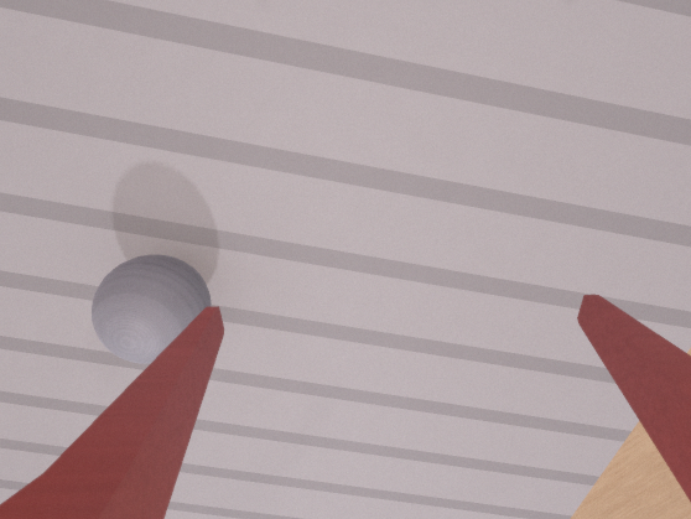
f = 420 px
Work out how far the ball at (146, 305) is from the camera's viewpoint. Give it in cm.

14 centimeters.

From the camera, how far is pixel (602, 53) (cm)?

13 centimeters.

Determine the distance from the ball at (146, 305) to pixel (586, 138). Give it in cm.

16 centimeters.

What is the distance between the camera and pixel (434, 456) (cm)?

22 centimeters.

How long would a straight line from pixel (434, 456) to pixel (391, 364) be (cm)?

7 centimeters.

At what distance from the camera does pixel (391, 364) appear (cm)?

19 centimeters.

